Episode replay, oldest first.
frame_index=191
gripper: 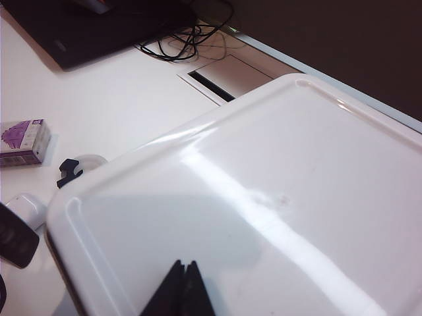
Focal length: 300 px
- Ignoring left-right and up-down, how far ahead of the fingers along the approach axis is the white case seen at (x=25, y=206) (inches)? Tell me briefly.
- The white case seen at (x=25, y=206): 6.2 inches.
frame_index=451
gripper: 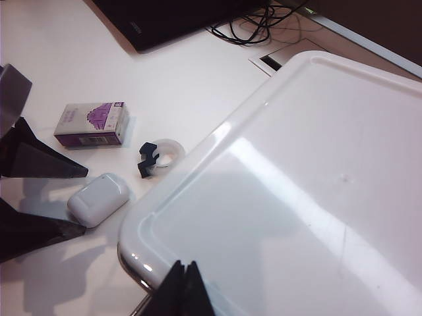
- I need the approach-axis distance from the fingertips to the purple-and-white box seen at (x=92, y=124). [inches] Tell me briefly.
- Around 10.2 inches forward.
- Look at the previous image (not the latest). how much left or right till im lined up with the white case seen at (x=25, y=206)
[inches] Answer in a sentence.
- I'd say 7.0 inches left.
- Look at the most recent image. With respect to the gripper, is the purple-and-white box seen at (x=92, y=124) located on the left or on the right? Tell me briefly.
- Left, that's it.
